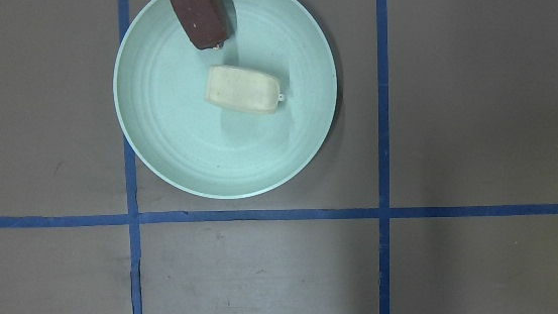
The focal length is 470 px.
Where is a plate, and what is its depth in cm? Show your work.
Location: (214, 151)
Edges: (120, 123), (331, 51)
Size in pixels = sqrt((331 - 120)**2 + (123 - 51)**2) = 223 px
Real size ~ 20.1 cm
Distance = focal length * real size / size in pixels = 470 * 20.1 / 223 = 42.4 cm
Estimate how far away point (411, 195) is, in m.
0.450
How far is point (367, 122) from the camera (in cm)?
44.5
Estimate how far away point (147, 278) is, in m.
0.455
